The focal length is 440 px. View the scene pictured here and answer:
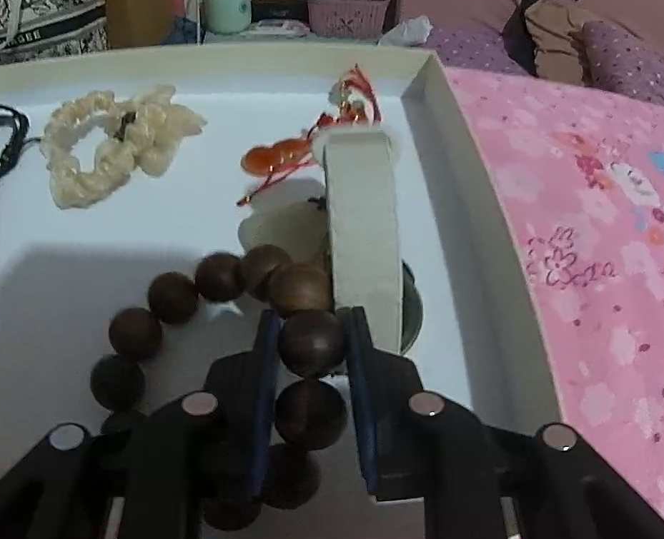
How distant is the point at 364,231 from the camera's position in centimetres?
12.9

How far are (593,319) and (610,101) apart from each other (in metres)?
0.219

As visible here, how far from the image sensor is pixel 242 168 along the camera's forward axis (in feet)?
0.685

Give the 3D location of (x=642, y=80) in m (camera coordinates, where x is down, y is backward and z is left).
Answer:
(-0.321, -0.609, -0.585)

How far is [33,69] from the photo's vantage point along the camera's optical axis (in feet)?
0.696

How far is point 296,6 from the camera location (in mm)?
940

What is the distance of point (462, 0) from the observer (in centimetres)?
83.2

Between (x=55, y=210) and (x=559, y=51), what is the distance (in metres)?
0.961

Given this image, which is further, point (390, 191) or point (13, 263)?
point (13, 263)

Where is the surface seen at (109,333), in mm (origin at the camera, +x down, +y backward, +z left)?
(25, -140, 77)

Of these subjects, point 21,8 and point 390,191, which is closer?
point 390,191

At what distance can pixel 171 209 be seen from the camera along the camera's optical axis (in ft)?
0.630

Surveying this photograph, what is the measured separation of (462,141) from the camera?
7.56 inches

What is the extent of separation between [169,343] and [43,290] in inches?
2.59

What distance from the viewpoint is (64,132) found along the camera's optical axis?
0.179 meters

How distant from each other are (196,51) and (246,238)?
12.2cm

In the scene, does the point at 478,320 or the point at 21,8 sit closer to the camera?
the point at 478,320
